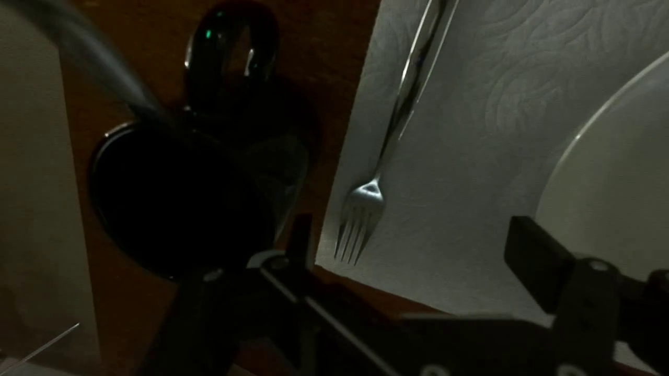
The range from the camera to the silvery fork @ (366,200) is 9.8 in.
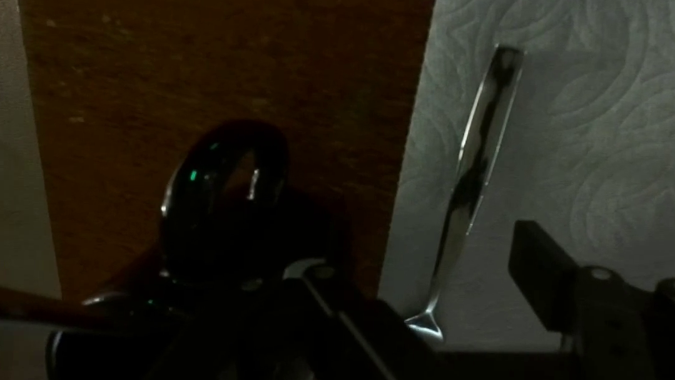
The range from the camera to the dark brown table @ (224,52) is 7.8 in.
